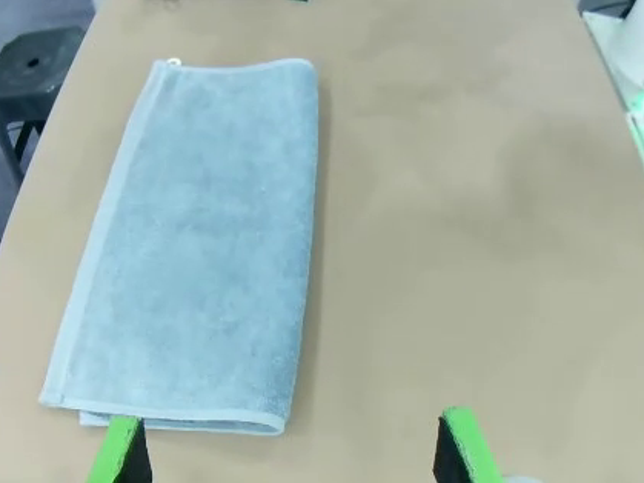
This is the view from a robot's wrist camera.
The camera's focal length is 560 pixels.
The z-distance from the camera to the spot at (514, 337) is 399 mm.
Of the spot at (500, 431) and the spot at (471, 17), the lower depth value goes to the spot at (500, 431).
From the spot at (500, 431) to the spot at (464, 136) it is 269 mm.
In camera coordinates, the spot at (49, 420) has a depth of 354 mm.
The distance of the spot at (495, 349) from the spot at (49, 420) is about 331 mm.
